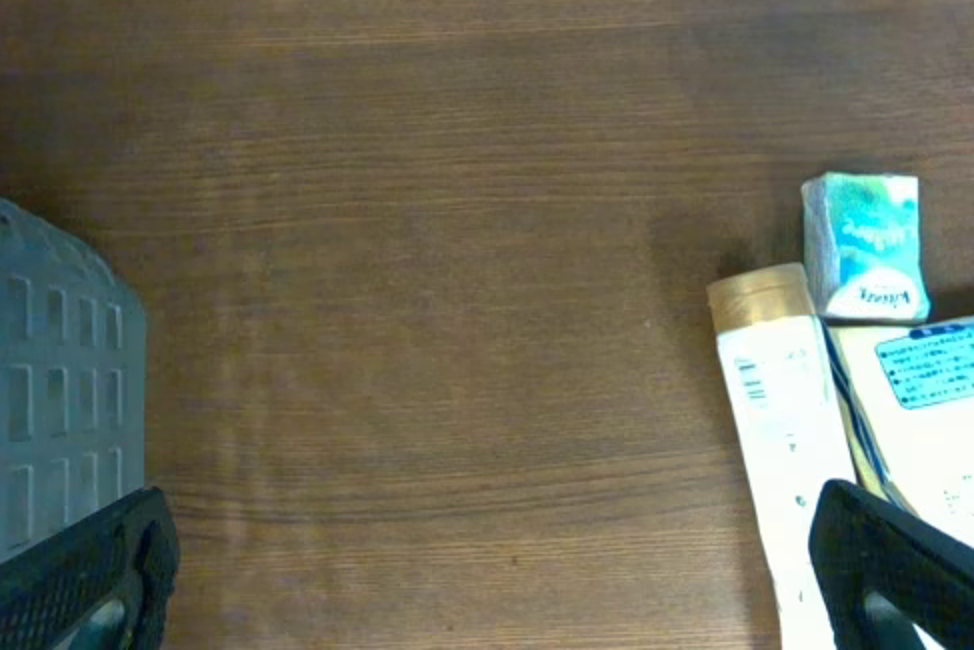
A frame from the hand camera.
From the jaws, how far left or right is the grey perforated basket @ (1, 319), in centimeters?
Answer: Just about 17.2 cm to the left.
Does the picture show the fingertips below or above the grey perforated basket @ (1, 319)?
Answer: In the picture, the fingertips are below the grey perforated basket @ (1, 319).
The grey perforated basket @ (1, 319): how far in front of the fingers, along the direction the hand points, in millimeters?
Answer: Approximately 125 mm.
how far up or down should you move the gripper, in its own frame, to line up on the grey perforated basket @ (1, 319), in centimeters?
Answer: Shift 3.4 cm down.
